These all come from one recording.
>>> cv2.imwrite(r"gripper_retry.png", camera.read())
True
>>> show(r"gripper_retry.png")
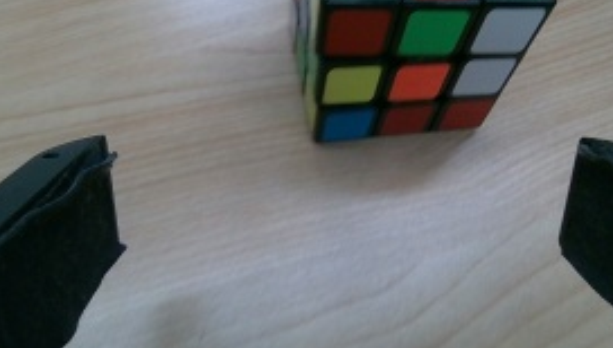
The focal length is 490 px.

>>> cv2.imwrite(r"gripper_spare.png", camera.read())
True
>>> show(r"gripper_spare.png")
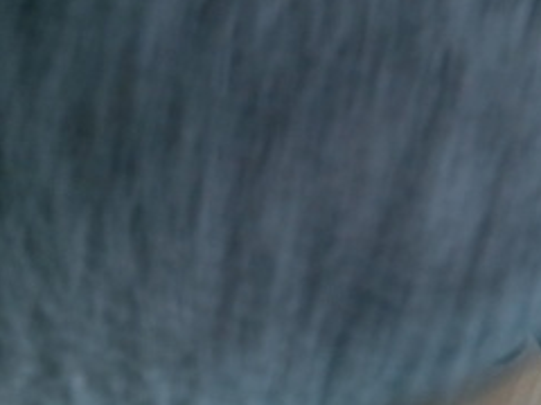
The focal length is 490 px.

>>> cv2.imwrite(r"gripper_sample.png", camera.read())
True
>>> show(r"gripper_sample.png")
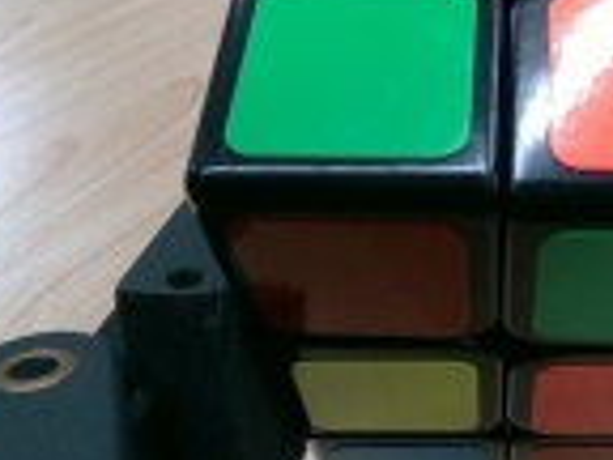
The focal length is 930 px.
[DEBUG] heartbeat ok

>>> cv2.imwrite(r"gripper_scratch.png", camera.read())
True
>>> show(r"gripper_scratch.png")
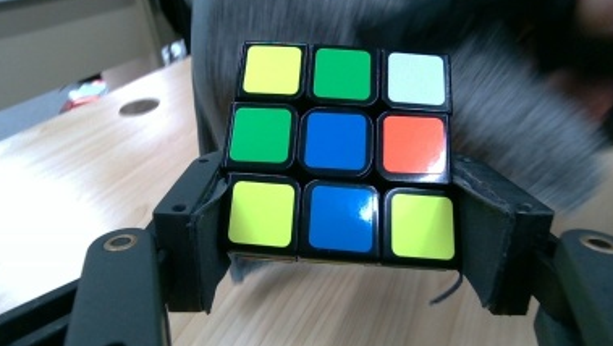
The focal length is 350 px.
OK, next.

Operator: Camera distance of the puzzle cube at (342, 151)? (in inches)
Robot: 3.5
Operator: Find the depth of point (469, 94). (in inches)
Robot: 5.3
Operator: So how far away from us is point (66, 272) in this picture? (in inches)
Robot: 9.0
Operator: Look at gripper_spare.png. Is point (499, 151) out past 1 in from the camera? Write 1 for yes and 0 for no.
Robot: 1
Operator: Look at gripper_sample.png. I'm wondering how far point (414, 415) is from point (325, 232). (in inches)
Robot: 1.2
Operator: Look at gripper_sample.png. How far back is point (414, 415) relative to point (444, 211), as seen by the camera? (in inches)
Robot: 1.0
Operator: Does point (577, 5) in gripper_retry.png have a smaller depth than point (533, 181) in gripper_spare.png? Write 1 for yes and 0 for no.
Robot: 0
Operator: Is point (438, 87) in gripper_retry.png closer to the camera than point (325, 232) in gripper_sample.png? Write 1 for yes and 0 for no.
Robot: 0
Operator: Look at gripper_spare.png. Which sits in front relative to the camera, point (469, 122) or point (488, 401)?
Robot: point (469, 122)
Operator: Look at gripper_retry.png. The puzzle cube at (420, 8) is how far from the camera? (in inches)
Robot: 4.4
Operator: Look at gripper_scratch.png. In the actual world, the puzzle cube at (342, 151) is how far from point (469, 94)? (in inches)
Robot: 2.9
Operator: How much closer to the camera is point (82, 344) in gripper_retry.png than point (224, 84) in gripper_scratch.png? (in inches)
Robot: 0.8
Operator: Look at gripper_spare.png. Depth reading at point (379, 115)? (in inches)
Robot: 2.6
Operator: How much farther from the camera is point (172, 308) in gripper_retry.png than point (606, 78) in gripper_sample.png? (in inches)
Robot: 2.6
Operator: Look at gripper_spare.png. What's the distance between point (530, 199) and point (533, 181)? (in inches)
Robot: 0.1
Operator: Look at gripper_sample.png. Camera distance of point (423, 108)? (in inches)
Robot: 2.5
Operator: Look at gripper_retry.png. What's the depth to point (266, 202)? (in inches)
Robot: 5.7
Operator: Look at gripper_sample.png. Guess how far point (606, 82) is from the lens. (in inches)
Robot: 2.5
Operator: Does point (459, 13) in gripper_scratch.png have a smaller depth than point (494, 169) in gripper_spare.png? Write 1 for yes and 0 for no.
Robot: 0
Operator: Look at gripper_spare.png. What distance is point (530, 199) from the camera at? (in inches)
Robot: 2.6
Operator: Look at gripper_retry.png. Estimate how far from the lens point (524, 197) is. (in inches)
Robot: 6.0
